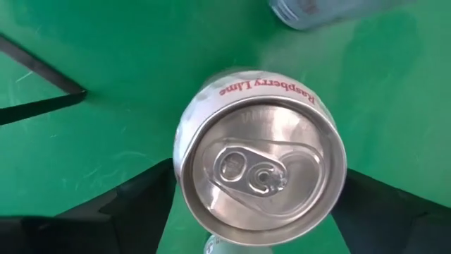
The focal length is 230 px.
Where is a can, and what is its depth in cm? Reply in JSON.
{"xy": [258, 154], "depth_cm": 8.2}
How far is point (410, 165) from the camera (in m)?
0.208
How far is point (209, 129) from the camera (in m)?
0.082
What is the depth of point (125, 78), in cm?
18.3
